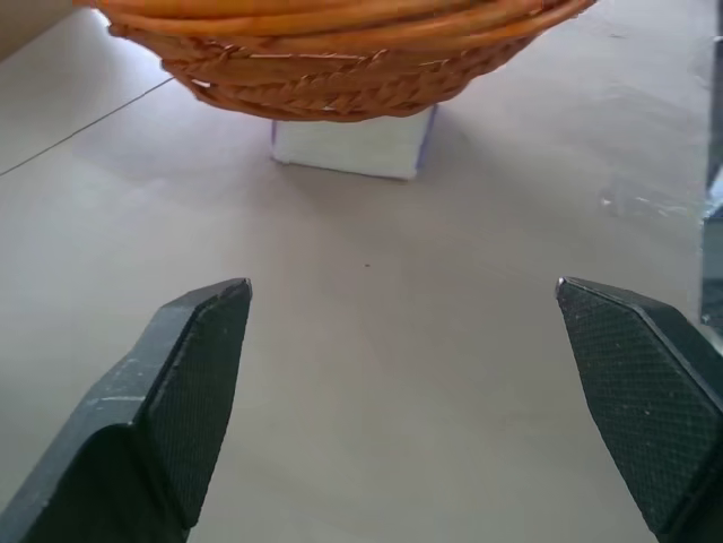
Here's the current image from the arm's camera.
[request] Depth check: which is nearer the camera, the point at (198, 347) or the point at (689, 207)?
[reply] The point at (198, 347)
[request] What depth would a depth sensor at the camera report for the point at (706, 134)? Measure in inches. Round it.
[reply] 14 inches
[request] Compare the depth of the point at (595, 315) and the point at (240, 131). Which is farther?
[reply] The point at (240, 131)
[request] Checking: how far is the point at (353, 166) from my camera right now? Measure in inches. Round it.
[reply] 11 inches
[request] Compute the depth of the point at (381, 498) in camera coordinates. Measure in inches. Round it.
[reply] 6 inches
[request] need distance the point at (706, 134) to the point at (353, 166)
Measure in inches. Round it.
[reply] 12 inches
